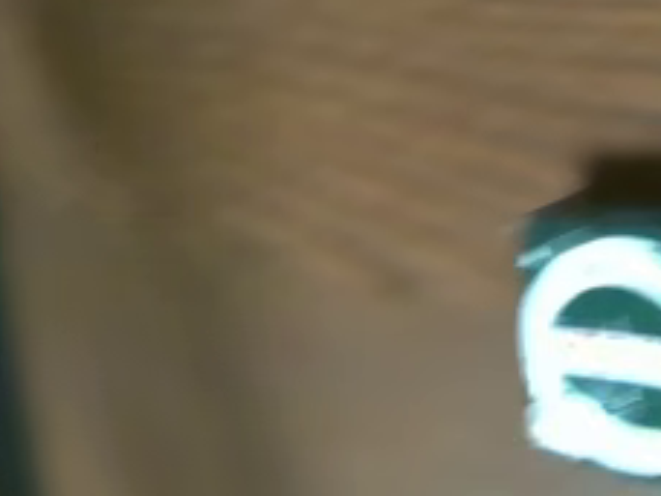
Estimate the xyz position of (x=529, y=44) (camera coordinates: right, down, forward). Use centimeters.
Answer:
(5.2, -5.2, 23.9)

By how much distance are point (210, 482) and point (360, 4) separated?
9.76 inches

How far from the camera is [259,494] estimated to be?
41.0 cm

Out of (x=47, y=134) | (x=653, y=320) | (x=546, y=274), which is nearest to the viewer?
(x=653, y=320)

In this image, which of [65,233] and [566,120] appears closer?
[566,120]

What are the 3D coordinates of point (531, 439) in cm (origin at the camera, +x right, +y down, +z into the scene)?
(6.0, 5.7, 27.2)

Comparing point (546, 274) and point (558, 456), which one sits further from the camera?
point (558, 456)

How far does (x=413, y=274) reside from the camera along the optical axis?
29.7 centimetres

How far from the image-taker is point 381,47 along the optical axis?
0.930ft

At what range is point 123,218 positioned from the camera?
0.446 metres

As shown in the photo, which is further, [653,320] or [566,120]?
[566,120]

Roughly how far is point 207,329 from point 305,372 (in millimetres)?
68

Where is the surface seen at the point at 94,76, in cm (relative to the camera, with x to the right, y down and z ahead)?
(-10.2, -7.5, 43.5)

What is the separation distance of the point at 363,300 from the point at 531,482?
8.4 centimetres

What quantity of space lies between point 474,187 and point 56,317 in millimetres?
336

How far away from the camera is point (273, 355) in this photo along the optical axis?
1.222ft

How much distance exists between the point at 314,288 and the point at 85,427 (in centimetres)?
26.0

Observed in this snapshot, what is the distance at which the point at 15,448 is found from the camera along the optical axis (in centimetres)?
61.4

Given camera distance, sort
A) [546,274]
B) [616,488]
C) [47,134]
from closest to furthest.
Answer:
[546,274], [616,488], [47,134]

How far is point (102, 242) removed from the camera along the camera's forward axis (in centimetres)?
46.9

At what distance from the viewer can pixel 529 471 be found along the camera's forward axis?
0.275 metres

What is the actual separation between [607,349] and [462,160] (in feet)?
0.260

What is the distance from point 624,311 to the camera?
205 millimetres
